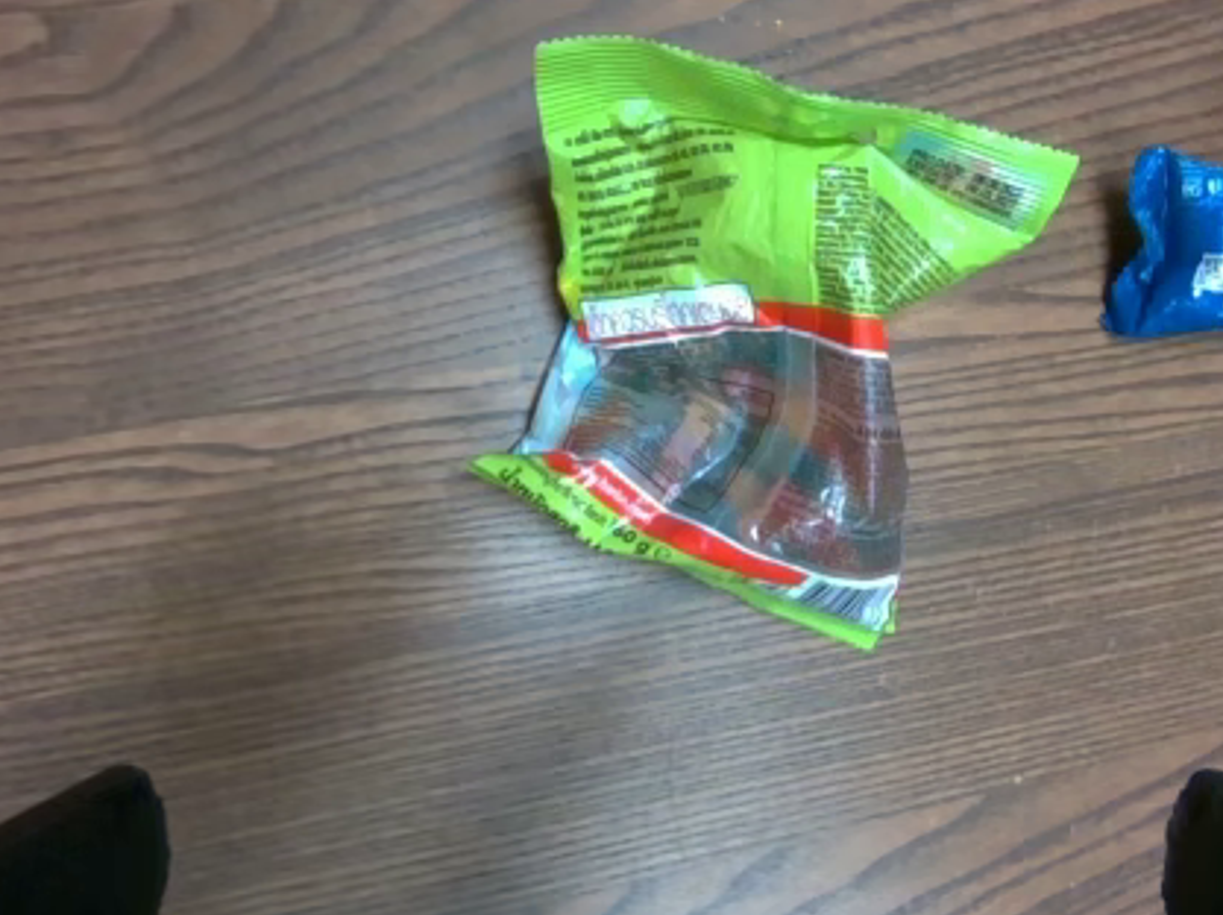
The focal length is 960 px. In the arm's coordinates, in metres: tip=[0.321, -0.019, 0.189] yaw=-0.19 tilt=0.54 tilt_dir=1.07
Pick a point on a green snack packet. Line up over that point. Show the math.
Green snack packet: pixel (775, 209)
Spot straight below the gripper: (534, 631)
Gap right in the image ≈ 0.058 m
Gap up in the image ≈ 0.115 m
Image right, in the arm's axes = (cos(yaw), sin(yaw)) = (cos(-0.19), sin(-0.19)) = (0.982, -0.189)
Image up, in the arm's axes = (-sin(yaw), cos(yaw)) = (0.189, 0.982)
Move = gap right × image right + gap up × image up = 0.058 × (0.982, -0.189) + 0.115 × (0.189, 0.982) = (0.079, 0.102) m
Goal = tip + move = (0.321, -0.019) + (0.079, 0.102) = (0.400, 0.083) m
Distance to move = √(0.079² + 0.102²) = 0.129 m
Already lined up (within 0.02 m)? 0.129 ≥ 0.02, so no
